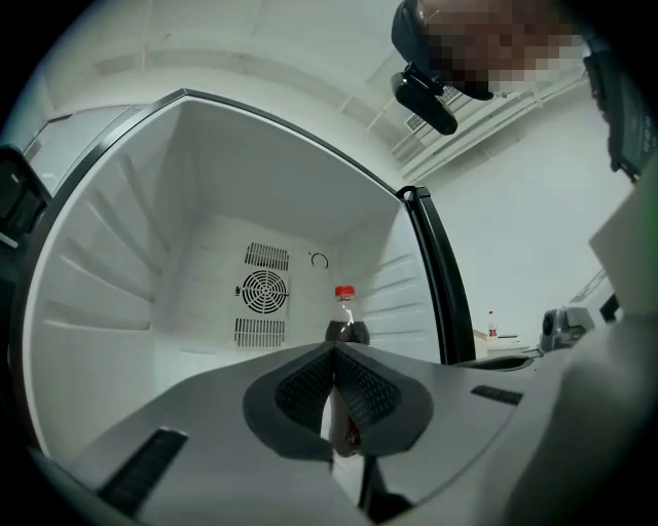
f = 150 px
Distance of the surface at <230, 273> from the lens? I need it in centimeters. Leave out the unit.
24.4
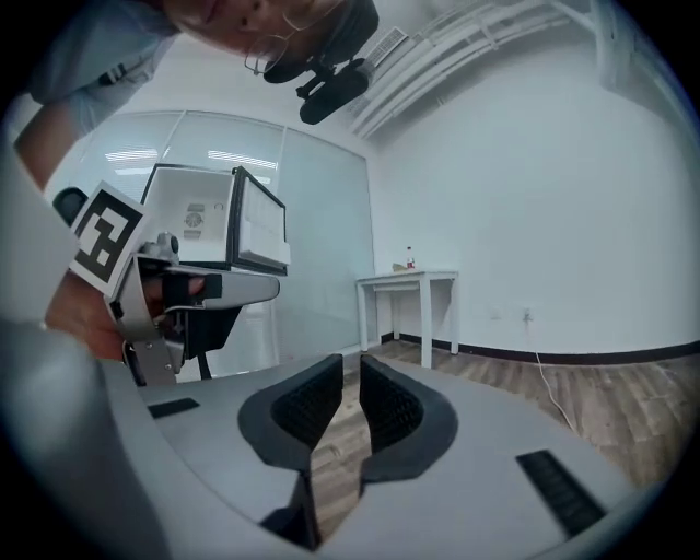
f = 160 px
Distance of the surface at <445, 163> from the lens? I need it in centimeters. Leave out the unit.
134.6
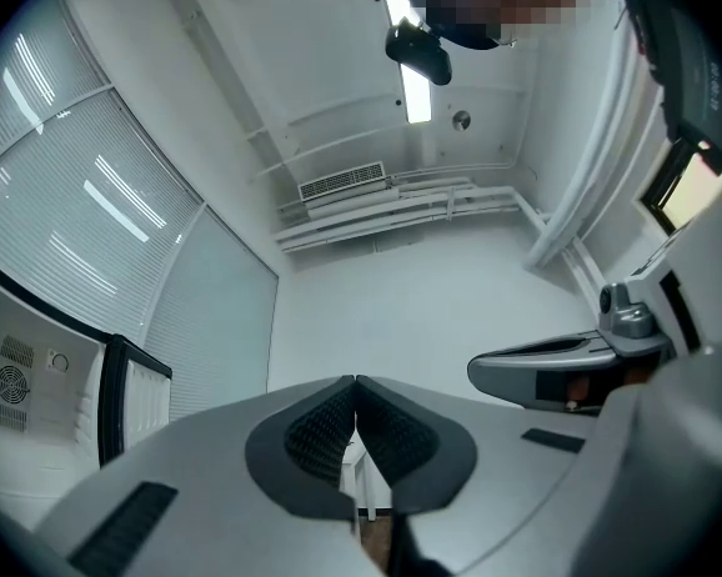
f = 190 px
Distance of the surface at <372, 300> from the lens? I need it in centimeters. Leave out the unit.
194.2
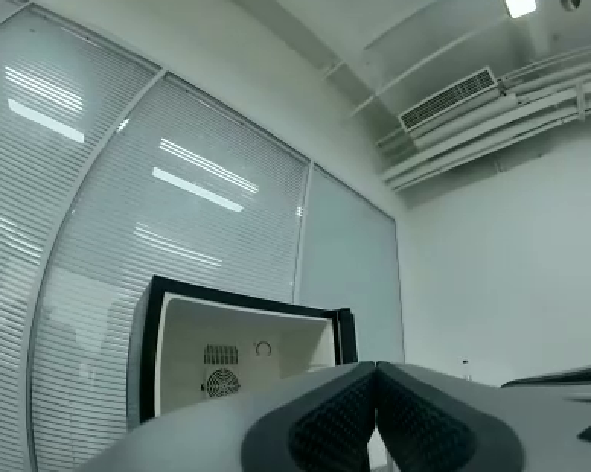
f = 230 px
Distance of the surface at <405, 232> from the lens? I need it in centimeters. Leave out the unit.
224.4
